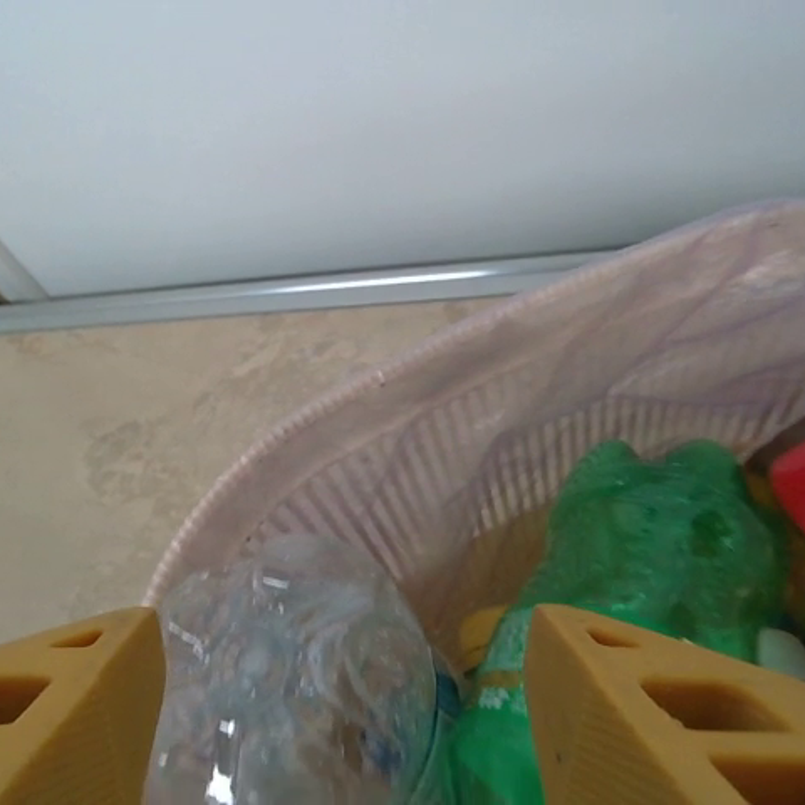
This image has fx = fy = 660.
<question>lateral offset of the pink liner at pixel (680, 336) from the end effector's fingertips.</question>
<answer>Measured sideways from the fingers, the position of the pink liner at pixel (680, 336) is 9.6 cm right.</answer>
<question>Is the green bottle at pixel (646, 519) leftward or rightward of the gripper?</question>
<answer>To grasp the green bottle at pixel (646, 519), the jaws have to slide right.</answer>
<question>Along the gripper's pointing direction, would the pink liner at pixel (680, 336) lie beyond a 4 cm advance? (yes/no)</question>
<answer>Yes</answer>
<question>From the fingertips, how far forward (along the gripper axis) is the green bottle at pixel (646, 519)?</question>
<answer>The gripper's remaining advance to be level with the green bottle at pixel (646, 519) is 6.9 cm.</answer>
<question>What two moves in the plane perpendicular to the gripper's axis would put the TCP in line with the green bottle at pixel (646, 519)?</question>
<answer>The alignment correction needed for the green bottle at pixel (646, 519) in gripper coordinates is 7.7 cm right and 3.1 cm down.</answer>
